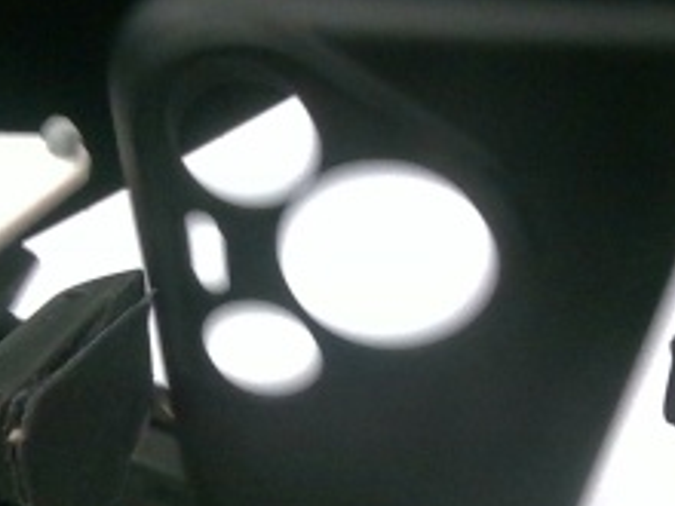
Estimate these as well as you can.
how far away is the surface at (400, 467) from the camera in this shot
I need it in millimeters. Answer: 99 millimeters
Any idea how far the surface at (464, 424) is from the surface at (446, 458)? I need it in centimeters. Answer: 0.7 centimeters
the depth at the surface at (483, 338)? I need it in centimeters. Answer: 8.5 centimeters
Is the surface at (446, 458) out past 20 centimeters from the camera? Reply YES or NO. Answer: NO
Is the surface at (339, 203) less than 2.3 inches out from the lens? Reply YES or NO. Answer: NO
